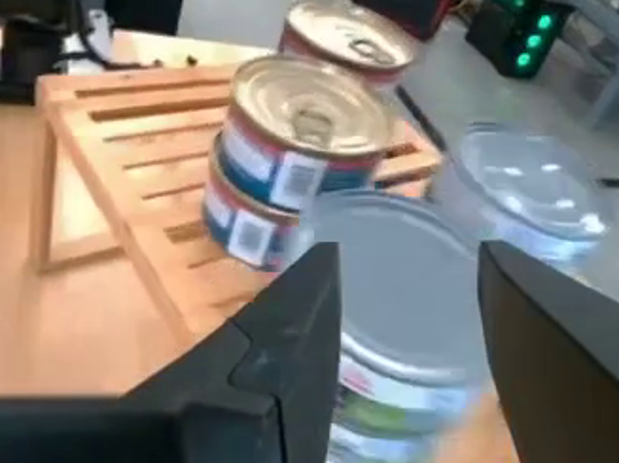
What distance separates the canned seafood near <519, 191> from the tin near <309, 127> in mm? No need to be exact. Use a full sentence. distance from the canned seafood near <519, 191> to the tin near <309, 127> is roughly 103 mm
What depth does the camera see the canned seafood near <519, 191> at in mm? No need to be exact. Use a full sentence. From the lens, the canned seafood near <519, 191> is about 284 mm away.
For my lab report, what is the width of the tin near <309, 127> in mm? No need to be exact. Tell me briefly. The estimated width of the tin near <309, 127> is 76 mm.
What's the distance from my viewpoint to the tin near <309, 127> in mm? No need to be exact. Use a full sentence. Measured from the camera, the tin near <309, 127> is 295 mm away.
